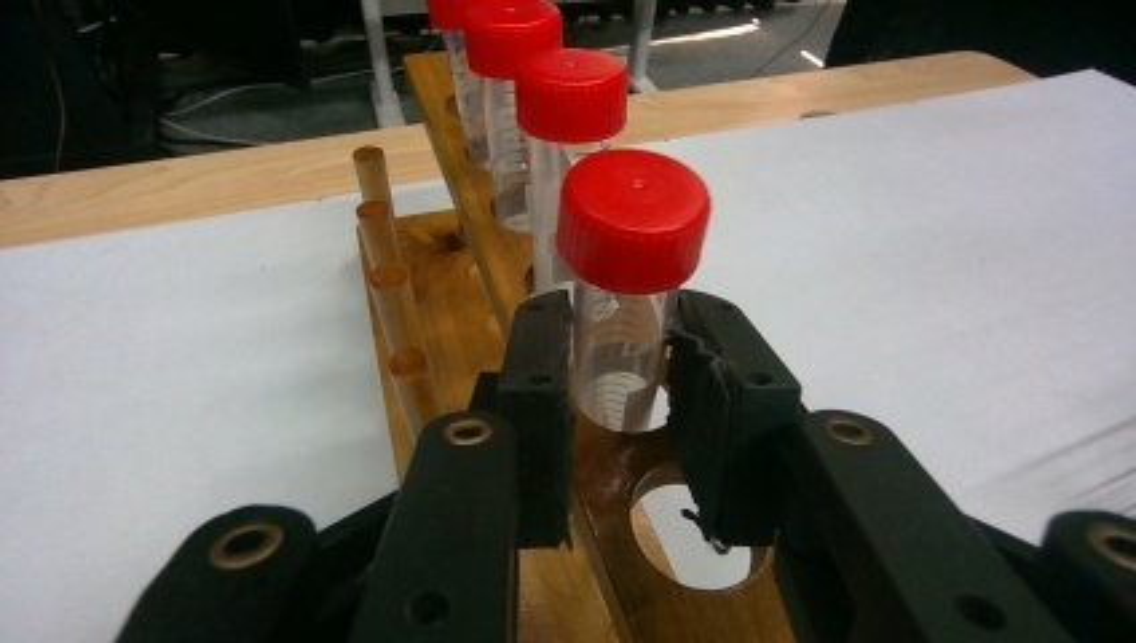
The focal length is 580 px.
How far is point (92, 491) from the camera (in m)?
0.181
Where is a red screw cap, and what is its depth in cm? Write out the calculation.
Position in the image: (633, 196)
Edge pixels: (560, 213), (704, 231)
Span in the image = sqrt((704 - 560)^2 + (231 - 213)^2) = 145 px
Real span ≈ 1.8 cm
Depth = focal length * real span / span in the image = 580 * 1.8 / 145 = 7.2 cm
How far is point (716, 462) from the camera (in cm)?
7.8
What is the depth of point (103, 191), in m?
0.318
